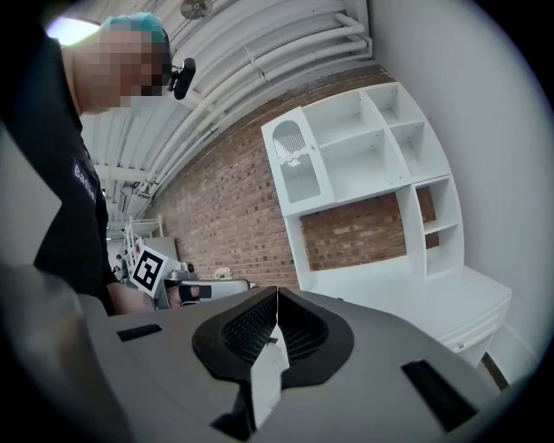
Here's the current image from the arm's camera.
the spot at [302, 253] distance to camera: 86.2 cm
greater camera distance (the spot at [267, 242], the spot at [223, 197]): the spot at [223, 197]
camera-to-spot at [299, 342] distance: 7.4 cm
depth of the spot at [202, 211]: 156.3 cm
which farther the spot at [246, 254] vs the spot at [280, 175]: the spot at [246, 254]
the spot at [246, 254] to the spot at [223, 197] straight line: 67.5 cm
